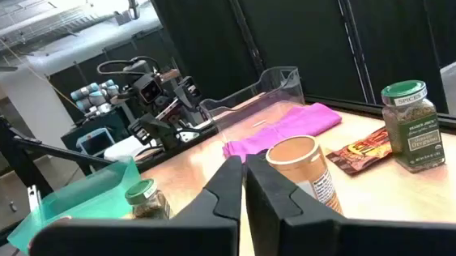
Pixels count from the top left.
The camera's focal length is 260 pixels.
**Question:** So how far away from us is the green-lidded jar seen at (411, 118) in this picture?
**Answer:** That's 12.0 inches.

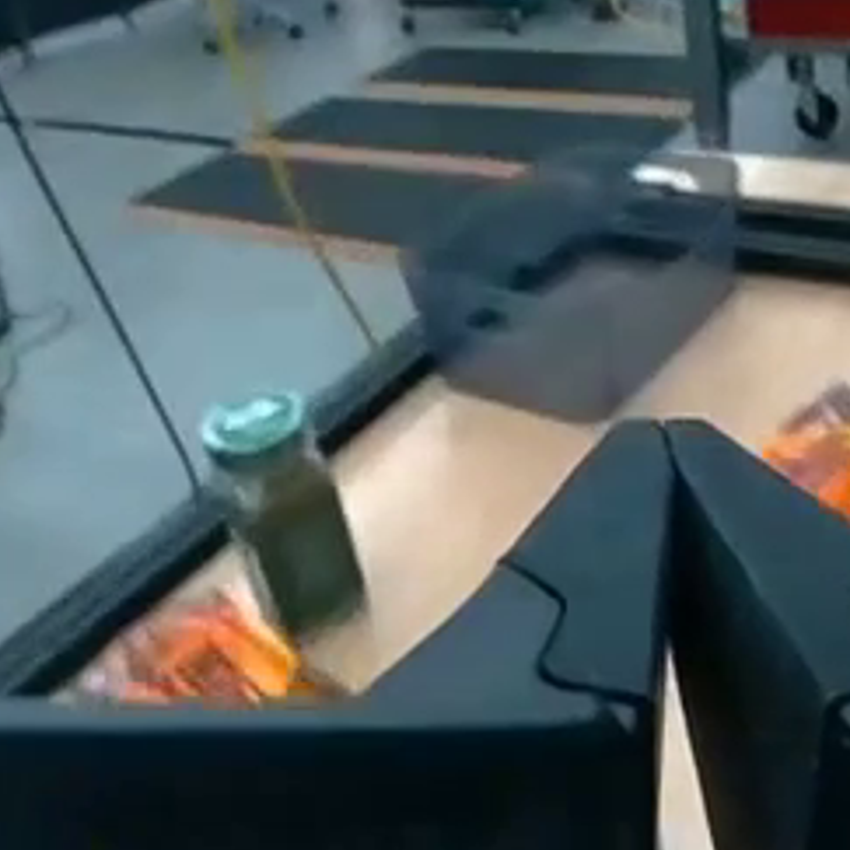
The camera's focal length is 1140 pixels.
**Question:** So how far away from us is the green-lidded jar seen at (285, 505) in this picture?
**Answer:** That's 18.7 inches.

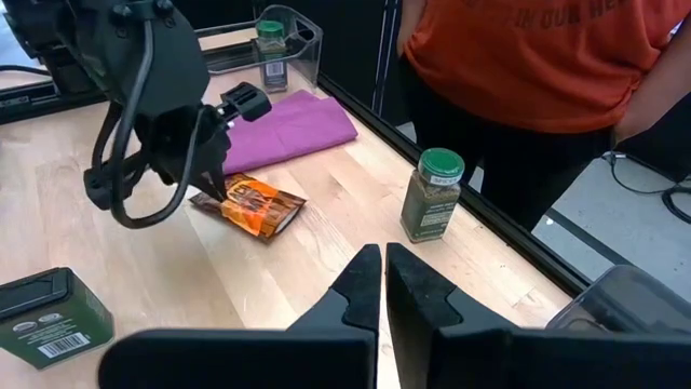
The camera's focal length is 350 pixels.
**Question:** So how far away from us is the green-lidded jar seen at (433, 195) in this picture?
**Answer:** That's 14.0 inches.

